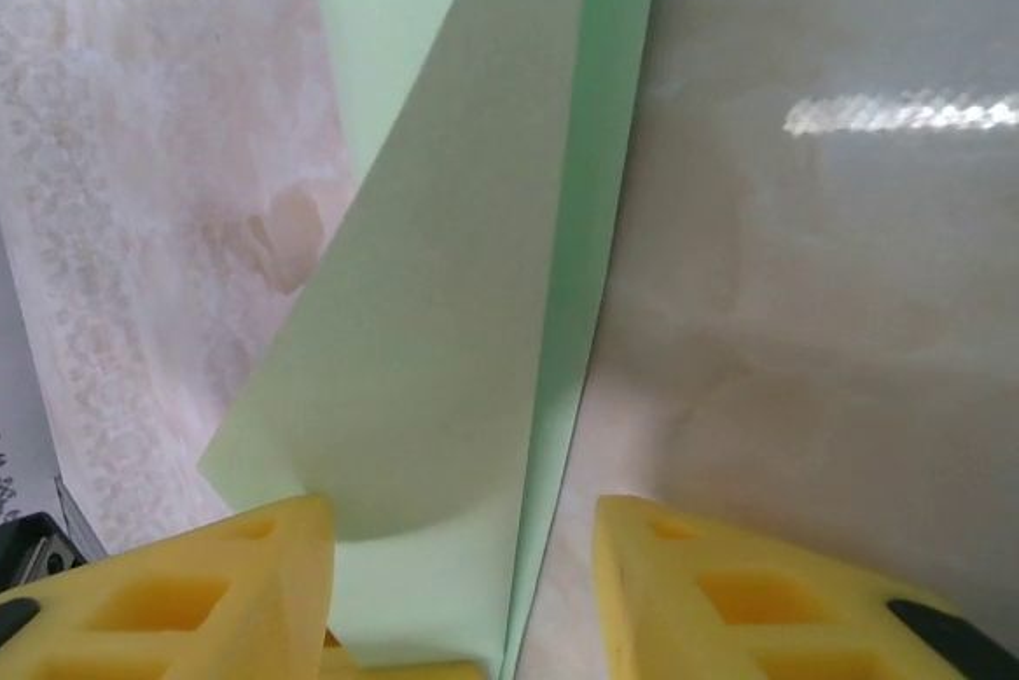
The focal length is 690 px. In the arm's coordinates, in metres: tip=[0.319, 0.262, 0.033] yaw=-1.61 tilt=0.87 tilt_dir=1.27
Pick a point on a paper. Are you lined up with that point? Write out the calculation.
Paper: at (387, 404)
Spot straight below the gripper: (532, 491)
Offset right in the picture ≈ -0.010 m
Offset up in the picture ≈ 0.017 m
Picture right, in the arm's axes = (cos(yaw), sin(yaw)) = (cos(-1.61), sin(-1.61)) = (-0.039, -0.999)
Picture up, in the arm's axes = (-sin(yaw), cos(yaw)) = (0.999, -0.039)
Move = offset right × picture right + offset up × picture up = -0.010 × (-0.039, -0.999) + 0.017 × (0.999, -0.039) = (0.017, 0.009) m
Target = tip + move = (0.319, 0.262) + (0.017, 0.009) = (0.336, 0.271) m
Distance to move = √(0.017² + 0.009²) = 0.019 m
Lined up (within 0.02 m)? 0.019 < 0.02, so yes
